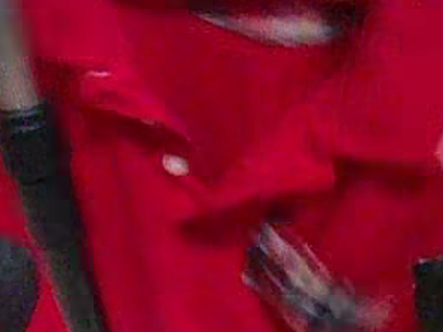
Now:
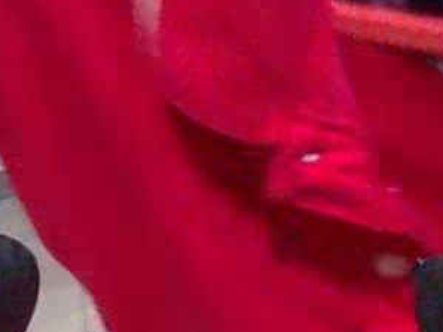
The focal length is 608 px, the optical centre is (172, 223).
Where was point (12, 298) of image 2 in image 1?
on the gripper
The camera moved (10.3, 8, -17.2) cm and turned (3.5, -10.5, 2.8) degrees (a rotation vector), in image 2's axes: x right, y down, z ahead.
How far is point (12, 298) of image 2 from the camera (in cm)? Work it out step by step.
Match in image 1: it moves with the camera, so can't triangulate
Depth by eye ~ 8.9 cm
